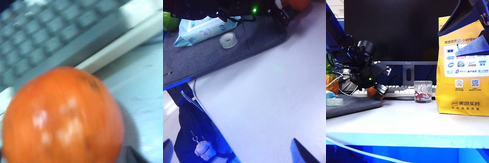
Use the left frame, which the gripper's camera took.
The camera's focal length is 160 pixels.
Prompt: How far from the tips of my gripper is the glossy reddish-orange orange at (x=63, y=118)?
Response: 27 millimetres

